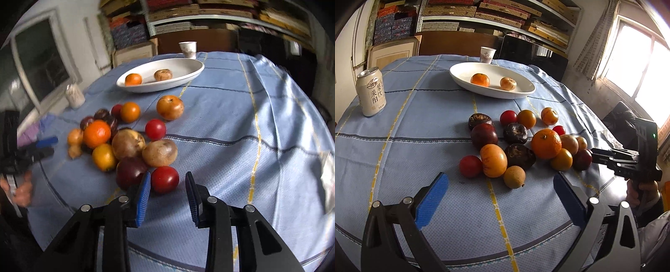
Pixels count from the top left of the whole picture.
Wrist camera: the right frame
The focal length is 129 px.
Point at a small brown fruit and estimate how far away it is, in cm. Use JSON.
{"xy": [514, 177], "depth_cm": 14.4}
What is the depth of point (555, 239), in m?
0.10
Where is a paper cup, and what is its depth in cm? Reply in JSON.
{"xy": [488, 54], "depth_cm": 49.4}
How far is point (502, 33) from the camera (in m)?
1.16
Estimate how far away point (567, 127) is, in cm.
32.0
